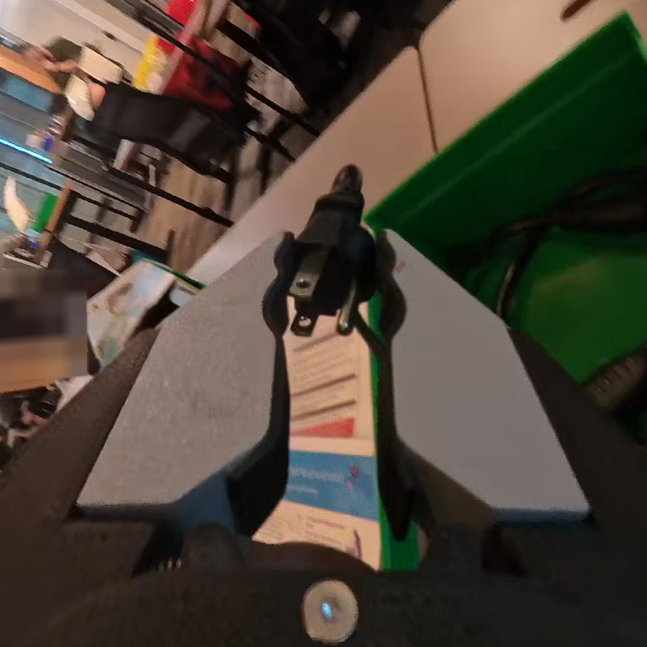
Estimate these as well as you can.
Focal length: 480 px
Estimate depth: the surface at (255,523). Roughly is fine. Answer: ~0.08 m
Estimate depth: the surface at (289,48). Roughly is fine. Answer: ~2.25 m
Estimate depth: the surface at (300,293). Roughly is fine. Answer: ~0.12 m
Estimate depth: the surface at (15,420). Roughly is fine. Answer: ~1.38 m
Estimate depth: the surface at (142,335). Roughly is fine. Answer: ~0.09 m
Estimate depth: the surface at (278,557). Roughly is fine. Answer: ~0.39 m
